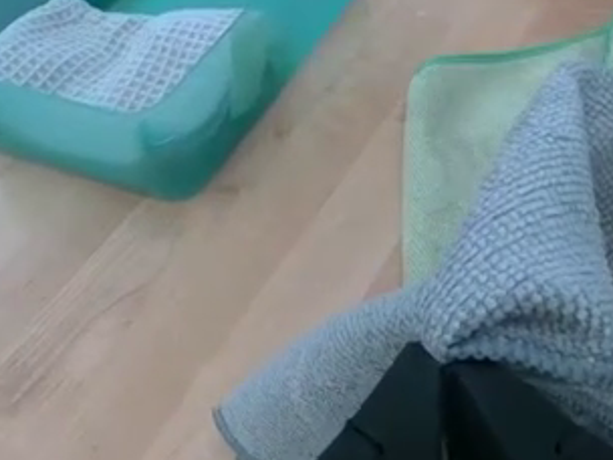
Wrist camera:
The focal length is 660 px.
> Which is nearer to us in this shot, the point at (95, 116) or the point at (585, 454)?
point at (585, 454)
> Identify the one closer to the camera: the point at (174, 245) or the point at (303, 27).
point at (174, 245)
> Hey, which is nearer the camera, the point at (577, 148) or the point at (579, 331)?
point at (579, 331)
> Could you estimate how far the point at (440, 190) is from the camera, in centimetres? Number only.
32.1
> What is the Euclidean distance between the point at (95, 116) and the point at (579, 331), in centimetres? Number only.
27.7
